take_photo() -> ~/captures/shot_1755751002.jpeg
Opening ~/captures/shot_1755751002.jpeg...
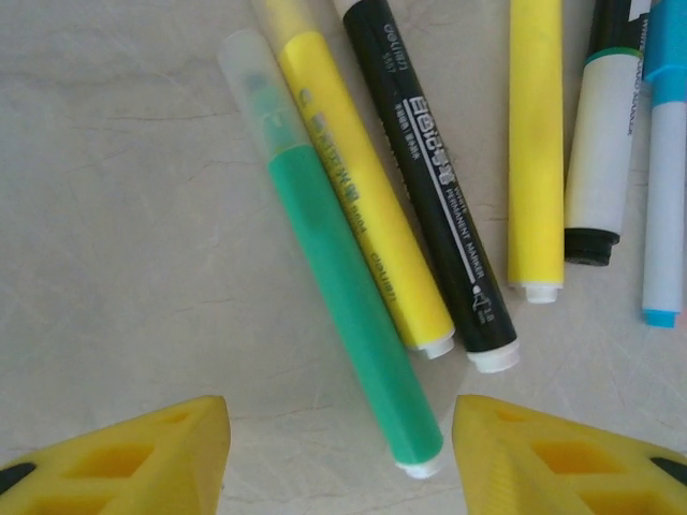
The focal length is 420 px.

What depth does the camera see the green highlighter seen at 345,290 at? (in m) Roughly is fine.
0.11 m
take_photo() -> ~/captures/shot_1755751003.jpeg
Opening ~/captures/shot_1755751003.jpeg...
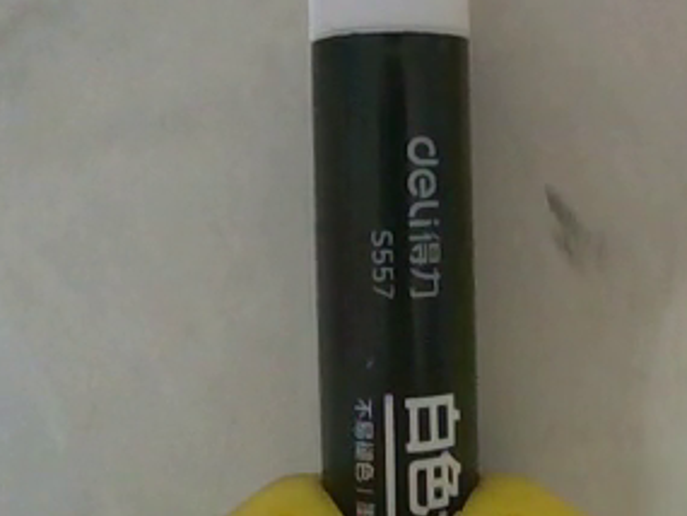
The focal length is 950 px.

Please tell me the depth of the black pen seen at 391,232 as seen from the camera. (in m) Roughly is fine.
0.08 m
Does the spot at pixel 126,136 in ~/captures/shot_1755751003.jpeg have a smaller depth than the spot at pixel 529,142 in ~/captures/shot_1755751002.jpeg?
Yes
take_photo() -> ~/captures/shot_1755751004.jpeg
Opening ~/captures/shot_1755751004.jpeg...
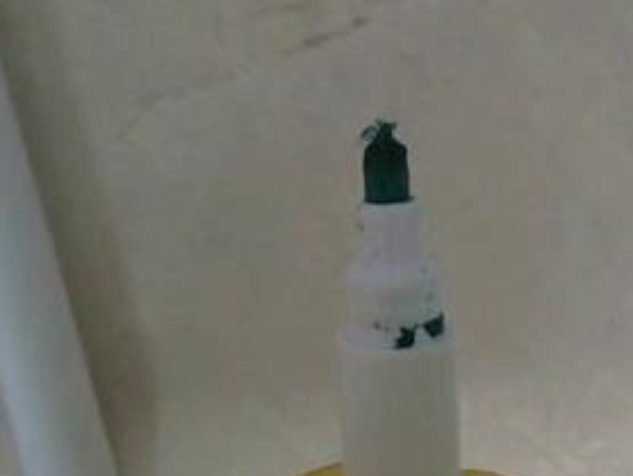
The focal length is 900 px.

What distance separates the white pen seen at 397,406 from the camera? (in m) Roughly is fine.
0.07 m
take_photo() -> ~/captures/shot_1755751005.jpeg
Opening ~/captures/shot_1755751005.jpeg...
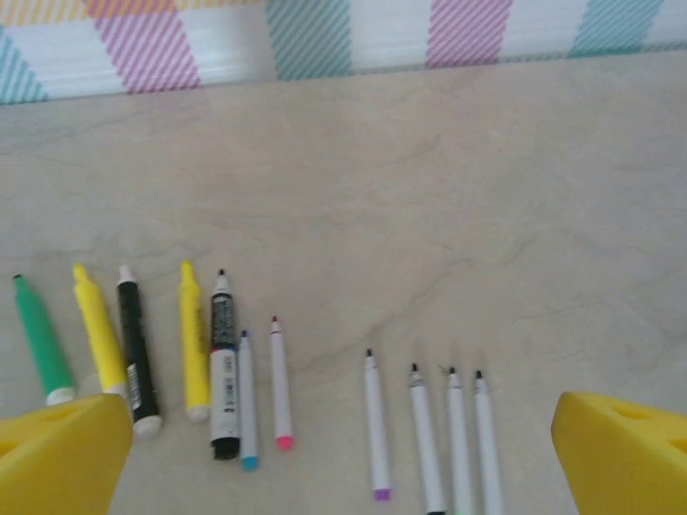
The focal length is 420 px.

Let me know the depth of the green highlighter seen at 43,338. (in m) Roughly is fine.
0.28 m
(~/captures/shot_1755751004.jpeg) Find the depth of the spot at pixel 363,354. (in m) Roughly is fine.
0.06 m
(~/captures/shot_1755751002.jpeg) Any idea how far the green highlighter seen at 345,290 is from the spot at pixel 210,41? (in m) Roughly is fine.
0.09 m
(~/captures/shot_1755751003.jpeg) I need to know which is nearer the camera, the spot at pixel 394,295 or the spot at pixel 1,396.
The spot at pixel 394,295
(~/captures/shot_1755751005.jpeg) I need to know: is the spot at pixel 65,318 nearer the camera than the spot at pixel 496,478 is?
No
